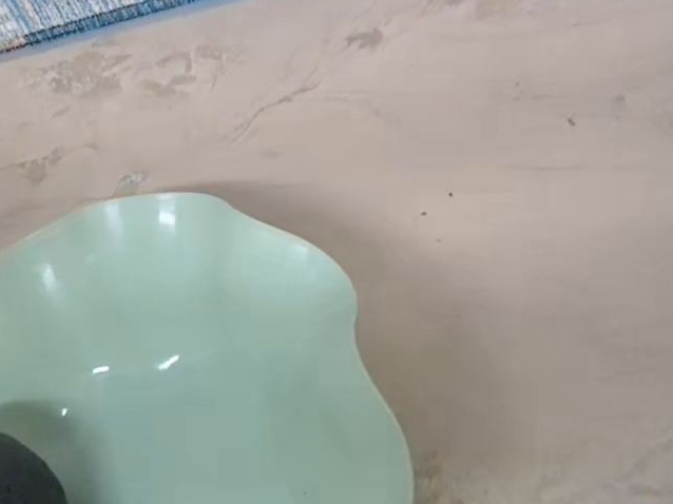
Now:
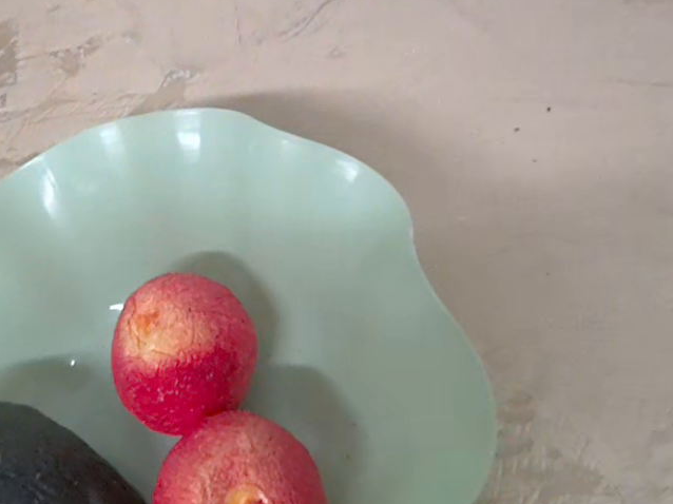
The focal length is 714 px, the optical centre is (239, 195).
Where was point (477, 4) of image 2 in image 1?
[390, 106]
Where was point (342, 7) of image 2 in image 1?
[275, 113]
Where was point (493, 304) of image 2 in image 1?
[403, 370]
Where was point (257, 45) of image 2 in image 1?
[201, 150]
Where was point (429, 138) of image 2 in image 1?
[349, 225]
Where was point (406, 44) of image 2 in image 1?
[330, 143]
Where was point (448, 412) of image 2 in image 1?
[343, 462]
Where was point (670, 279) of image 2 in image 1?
[555, 339]
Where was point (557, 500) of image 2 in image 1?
out of view
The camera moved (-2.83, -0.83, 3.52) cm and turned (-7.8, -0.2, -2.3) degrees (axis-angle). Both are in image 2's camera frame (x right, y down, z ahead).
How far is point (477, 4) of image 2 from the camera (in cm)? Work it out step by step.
In image 1: (390, 106)
Lens distortion: small, but non-square pixels can throw off triangulation
Estimated depth ≈ 34.5 cm
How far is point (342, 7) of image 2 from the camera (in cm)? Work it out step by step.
In image 1: (275, 113)
Lens distortion: small, but non-square pixels can throw off triangulation
Estimated depth ≈ 37.1 cm
